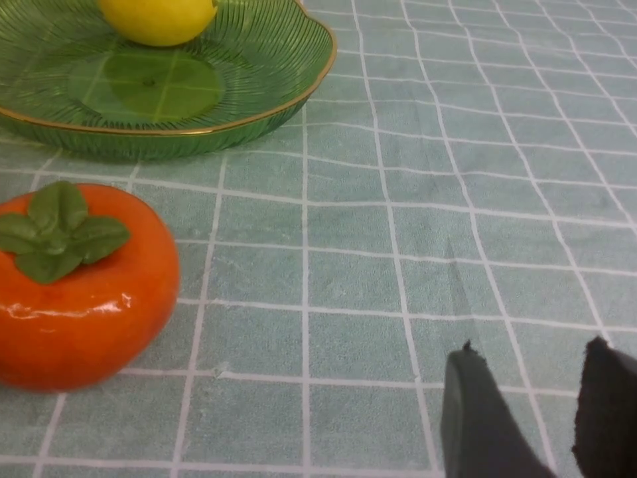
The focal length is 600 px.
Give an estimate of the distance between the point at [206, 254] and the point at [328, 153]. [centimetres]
Roughly 12.0 centimetres in a straight line.
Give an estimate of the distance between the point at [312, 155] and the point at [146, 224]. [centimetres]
Roughly 16.3 centimetres in a straight line.
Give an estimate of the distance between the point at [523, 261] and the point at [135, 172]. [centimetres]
Roughly 22.2 centimetres in a straight line.
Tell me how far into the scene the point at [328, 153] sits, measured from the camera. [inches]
Roughly 15.1 inches from the viewpoint.
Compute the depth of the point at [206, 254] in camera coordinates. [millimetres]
304 millimetres or so.
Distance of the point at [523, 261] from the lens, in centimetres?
About 32.7 centimetres.
